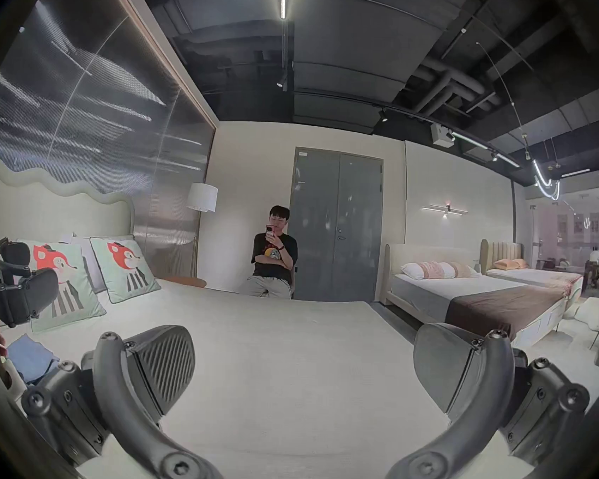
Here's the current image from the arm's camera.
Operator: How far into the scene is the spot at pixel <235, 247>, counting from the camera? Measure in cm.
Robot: The spot at pixel <235, 247> sits about 286 centimetres away.
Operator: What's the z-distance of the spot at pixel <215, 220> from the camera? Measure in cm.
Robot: Around 285 centimetres.
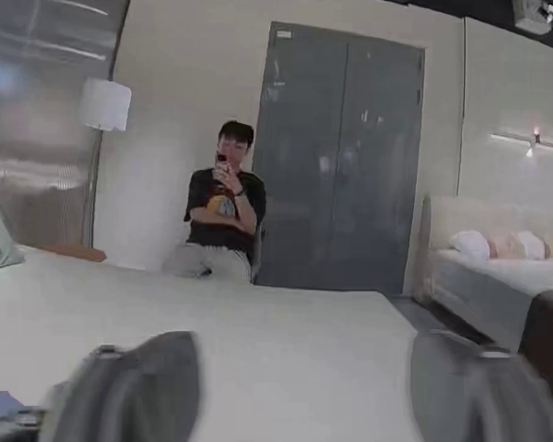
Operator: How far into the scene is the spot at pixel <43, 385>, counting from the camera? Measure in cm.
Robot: The spot at pixel <43, 385> sits about 52 centimetres away.
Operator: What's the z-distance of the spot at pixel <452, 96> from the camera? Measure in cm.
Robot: Around 283 centimetres.
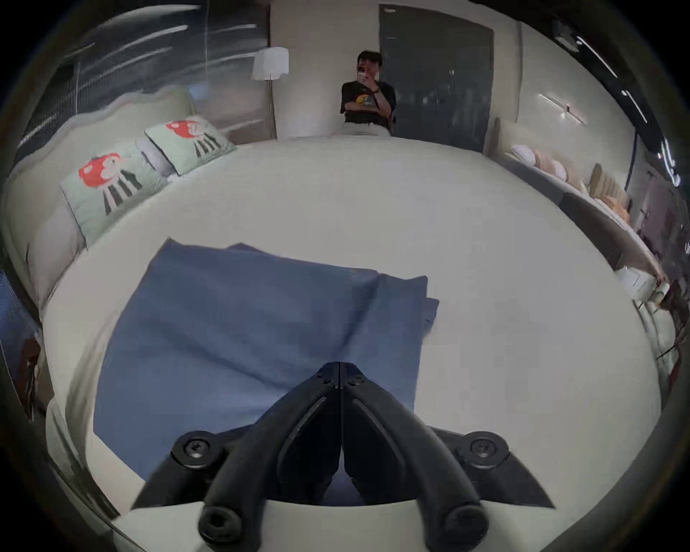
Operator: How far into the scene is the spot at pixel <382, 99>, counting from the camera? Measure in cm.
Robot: The spot at pixel <382, 99> sits about 112 centimetres away.
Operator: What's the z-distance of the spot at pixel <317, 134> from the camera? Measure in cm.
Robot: Around 216 centimetres.
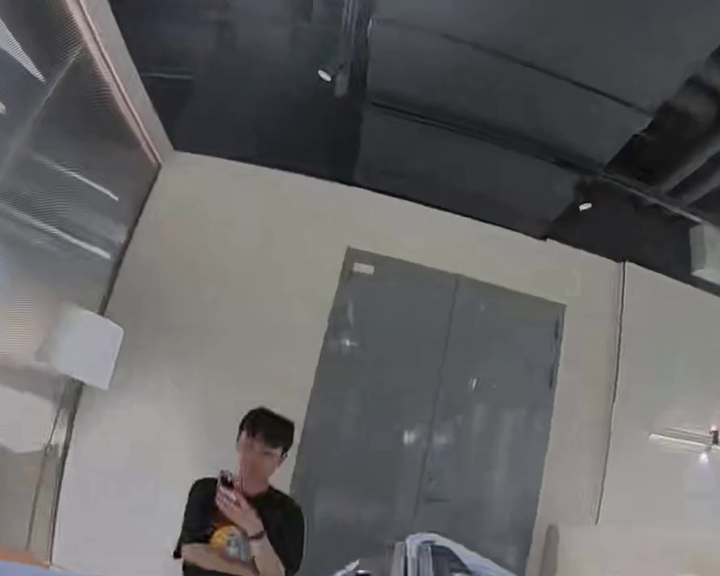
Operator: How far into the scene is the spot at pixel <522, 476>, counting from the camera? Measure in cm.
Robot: The spot at pixel <522, 476> sits about 245 centimetres away.
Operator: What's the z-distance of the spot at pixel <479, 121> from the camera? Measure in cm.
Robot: Around 219 centimetres.
